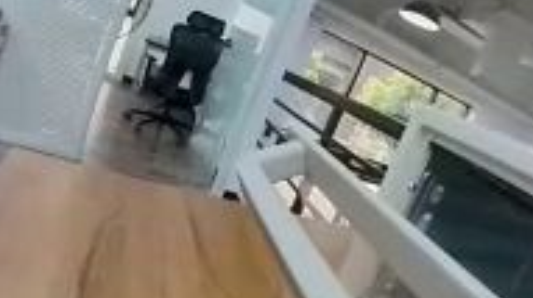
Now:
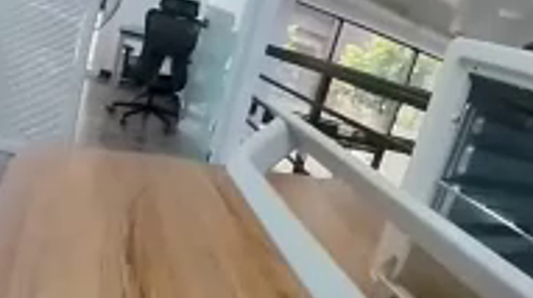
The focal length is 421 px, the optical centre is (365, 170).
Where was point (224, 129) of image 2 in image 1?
[234, 149]
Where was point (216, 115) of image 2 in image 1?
[228, 134]
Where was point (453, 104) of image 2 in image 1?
[412, 171]
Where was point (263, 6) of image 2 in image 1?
[285, 33]
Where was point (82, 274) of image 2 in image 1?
[31, 294]
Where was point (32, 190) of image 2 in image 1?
[6, 202]
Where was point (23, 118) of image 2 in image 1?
[38, 114]
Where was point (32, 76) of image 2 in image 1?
[51, 75]
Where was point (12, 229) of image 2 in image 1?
out of view
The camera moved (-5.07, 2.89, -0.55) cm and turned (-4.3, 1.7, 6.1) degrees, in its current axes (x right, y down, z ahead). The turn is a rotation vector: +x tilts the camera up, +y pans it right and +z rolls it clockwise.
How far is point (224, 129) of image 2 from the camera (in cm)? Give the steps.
Match in image 1: (234, 149)
Lens distortion: small
Corrected for the turn = (234, 149) rotated by (4.3, -1.7, -6.1) degrees = (216, 132)
Disparity in x = 216 - 224 = -8 px, too small to triangulate
Depth by eye: about 275.3 cm
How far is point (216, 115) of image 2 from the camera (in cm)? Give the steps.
Match in image 1: (228, 134)
Lens distortion: too large to triangulate
Depth by eye: about 278.9 cm
